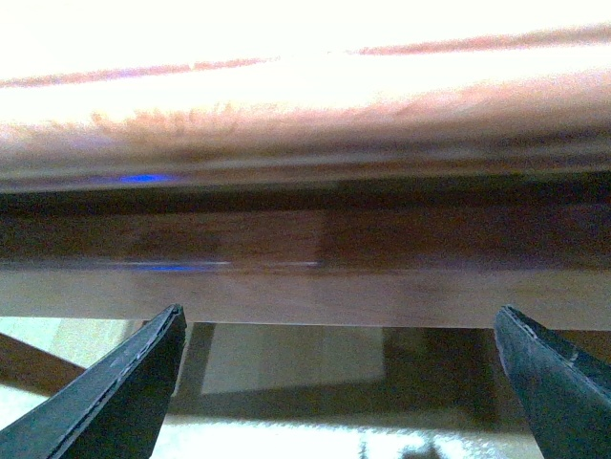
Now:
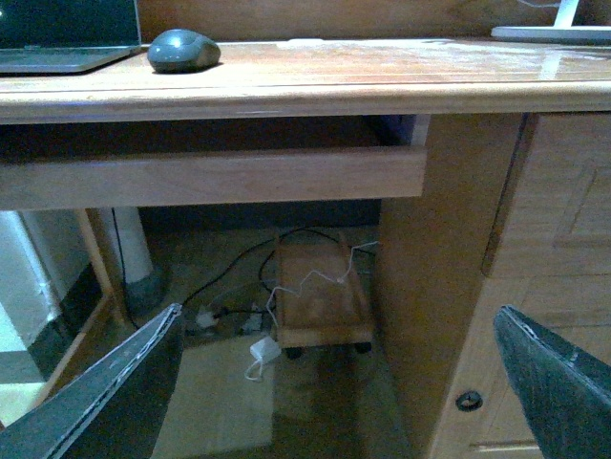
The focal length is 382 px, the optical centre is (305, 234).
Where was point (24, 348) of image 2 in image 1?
hidden
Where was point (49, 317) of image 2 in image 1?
hidden
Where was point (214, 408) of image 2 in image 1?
[316, 336]
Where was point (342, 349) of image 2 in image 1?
hidden
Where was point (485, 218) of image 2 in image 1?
out of view
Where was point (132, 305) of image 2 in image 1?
hidden
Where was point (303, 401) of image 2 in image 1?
[416, 333]
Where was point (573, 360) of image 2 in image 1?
on the gripper
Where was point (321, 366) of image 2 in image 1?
hidden
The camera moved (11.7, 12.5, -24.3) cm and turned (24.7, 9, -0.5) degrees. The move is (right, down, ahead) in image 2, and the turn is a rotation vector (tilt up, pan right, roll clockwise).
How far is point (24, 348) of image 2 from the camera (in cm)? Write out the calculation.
In image 1: hidden, so can't triangulate
Depth by eye ≈ 85.3 cm
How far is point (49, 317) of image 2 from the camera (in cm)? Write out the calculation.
In image 1: hidden, so can't triangulate
Depth by eye ≈ 91.3 cm
